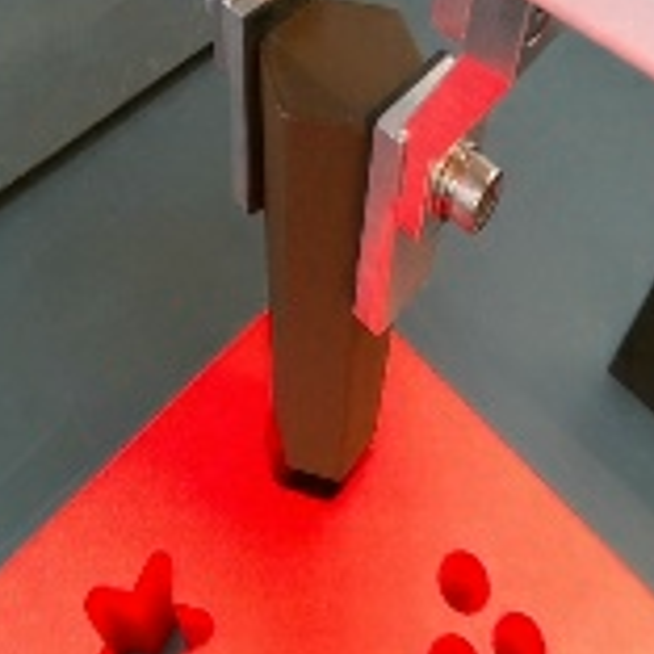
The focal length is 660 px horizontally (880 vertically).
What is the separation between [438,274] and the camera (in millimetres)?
316

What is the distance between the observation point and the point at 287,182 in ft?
0.427

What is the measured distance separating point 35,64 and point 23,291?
0.296ft

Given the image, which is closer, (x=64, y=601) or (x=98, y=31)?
(x=64, y=601)

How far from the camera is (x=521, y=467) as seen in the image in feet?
0.702

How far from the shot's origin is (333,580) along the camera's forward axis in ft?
0.632

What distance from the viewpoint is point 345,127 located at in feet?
0.392

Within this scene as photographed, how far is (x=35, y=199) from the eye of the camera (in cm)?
32.4

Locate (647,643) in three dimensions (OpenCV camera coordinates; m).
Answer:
(0.091, 0.068, 0.190)

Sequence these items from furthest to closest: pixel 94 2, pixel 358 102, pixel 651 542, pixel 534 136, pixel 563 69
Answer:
pixel 563 69 → pixel 534 136 → pixel 94 2 → pixel 651 542 → pixel 358 102

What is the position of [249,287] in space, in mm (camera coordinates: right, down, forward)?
(-37, -14, 306)

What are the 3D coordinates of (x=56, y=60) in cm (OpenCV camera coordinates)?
(-13.8, -10.2, 32.9)

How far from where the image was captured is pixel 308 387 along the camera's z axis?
168mm

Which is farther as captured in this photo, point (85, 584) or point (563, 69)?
point (563, 69)

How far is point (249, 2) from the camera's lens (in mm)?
130

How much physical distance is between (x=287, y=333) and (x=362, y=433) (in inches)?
1.63

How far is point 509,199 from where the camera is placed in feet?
1.124

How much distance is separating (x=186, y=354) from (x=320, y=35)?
172 mm

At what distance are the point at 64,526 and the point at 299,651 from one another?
7.7cm

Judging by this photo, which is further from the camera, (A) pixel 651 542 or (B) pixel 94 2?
(B) pixel 94 2

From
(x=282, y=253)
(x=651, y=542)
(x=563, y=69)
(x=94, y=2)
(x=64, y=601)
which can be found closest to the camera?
(x=282, y=253)

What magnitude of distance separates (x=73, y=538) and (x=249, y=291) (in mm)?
133

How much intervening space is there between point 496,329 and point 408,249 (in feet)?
0.602
